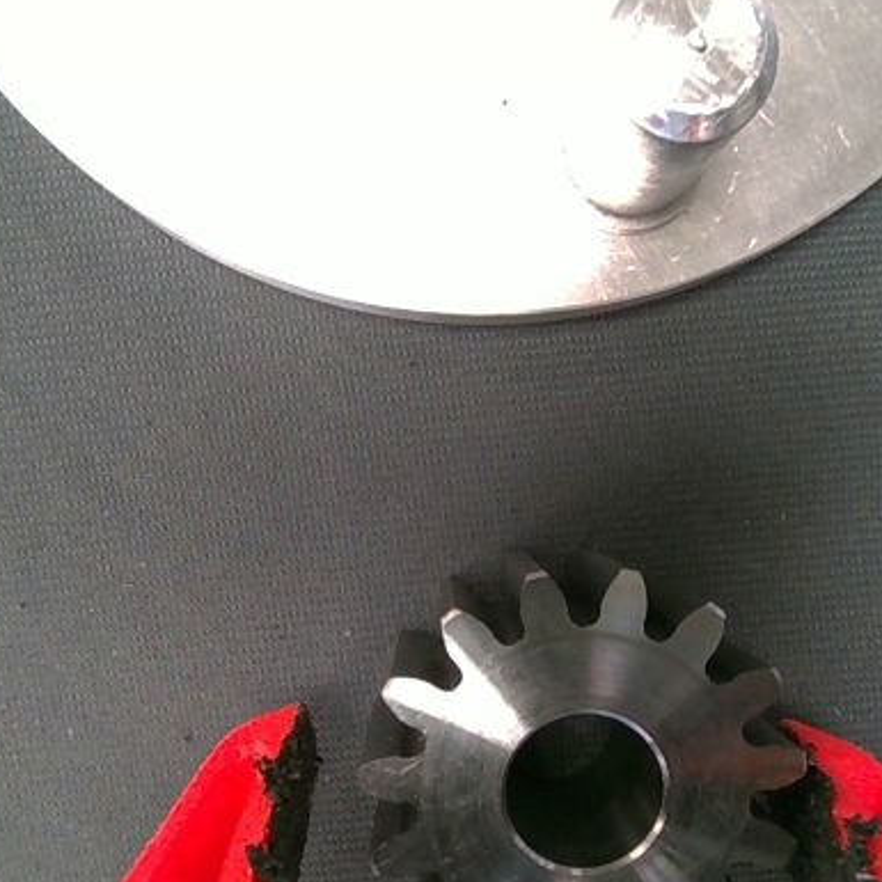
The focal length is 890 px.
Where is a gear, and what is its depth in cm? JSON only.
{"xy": [585, 777], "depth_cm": 9.0}
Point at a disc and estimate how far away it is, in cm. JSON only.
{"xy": [344, 131], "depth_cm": 9.6}
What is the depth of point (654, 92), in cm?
7.2
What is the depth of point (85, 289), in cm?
10.2
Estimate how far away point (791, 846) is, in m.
0.084
